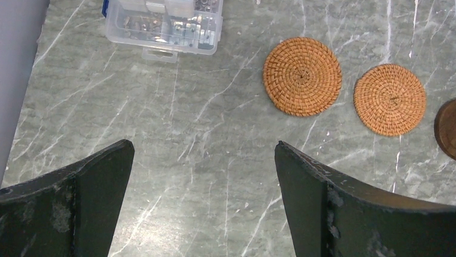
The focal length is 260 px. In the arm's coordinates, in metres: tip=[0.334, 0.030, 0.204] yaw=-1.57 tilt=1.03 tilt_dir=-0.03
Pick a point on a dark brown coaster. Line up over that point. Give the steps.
Dark brown coaster: at (452, 120)
Spot straight below the gripper: (200, 147)
Error right in the image ≈ 0.342 m
Error up in the image ≈ 0.041 m
Image right, in the arm's axes = (cos(yaw), sin(yaw)) = (cos(-1.57), sin(-1.57)) = (0.001, -1.000)
Image up, in the arm's axes = (-sin(yaw), cos(yaw)) = (1.000, 0.001)
Move = error right × image right + error up × image up = 0.342 × (0.001, -1.000) + 0.041 × (1.000, 0.001) = (0.041, -0.342) m
Target = tip + move = (0.334, 0.030) + (0.041, -0.342) = (0.375, -0.312) m
Distance to move = √(0.041² + (-0.342)²) = 0.344 m
Already lined up (within 0.02 m)? 0.344 ≥ 0.02, so no
